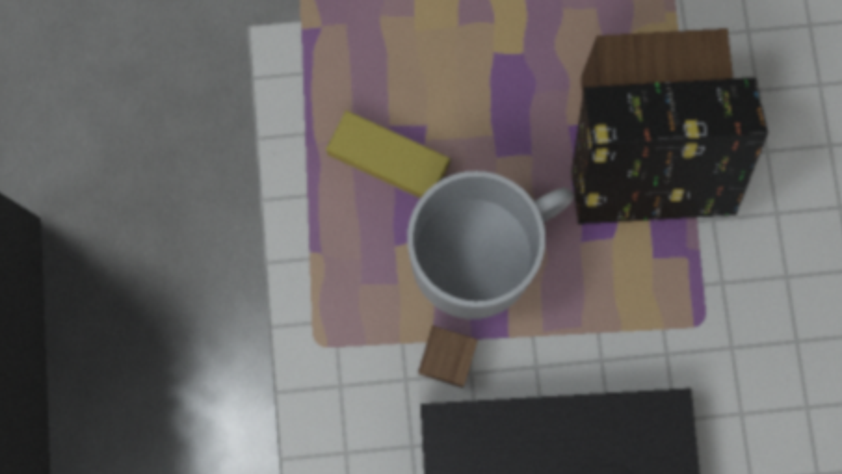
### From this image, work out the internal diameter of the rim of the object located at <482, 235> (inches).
3.3 in

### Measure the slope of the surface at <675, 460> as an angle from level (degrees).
0°

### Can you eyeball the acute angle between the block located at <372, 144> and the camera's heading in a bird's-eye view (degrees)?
62°

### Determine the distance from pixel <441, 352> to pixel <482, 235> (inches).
3.7 in

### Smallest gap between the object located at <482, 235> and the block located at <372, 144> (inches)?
0.2 in

